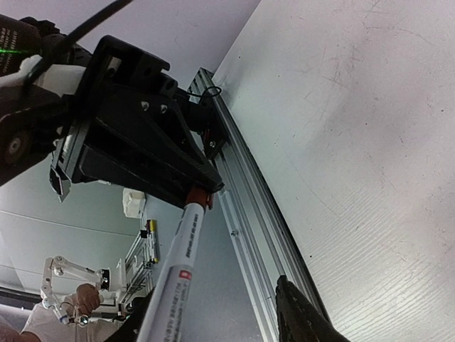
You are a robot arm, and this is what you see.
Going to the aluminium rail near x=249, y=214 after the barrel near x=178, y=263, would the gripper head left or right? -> Right.
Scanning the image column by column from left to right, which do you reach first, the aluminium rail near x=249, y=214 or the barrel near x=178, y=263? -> The barrel.
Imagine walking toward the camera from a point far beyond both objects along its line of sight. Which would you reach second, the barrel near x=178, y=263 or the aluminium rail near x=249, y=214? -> The barrel.
